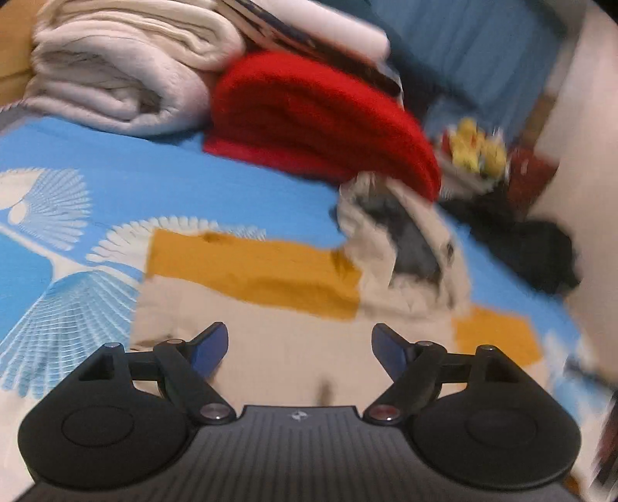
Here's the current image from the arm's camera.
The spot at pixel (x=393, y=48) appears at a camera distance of 58.5 centimeters.
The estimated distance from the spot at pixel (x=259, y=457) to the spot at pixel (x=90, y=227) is 33.1 centimeters.
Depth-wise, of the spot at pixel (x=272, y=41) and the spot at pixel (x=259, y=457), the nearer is the spot at pixel (x=259, y=457).
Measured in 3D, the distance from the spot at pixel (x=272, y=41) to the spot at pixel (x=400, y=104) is 32.8 centimeters.
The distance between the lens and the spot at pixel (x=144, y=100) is 43.4 centimeters.
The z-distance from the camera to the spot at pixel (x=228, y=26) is 42.2 centimeters.
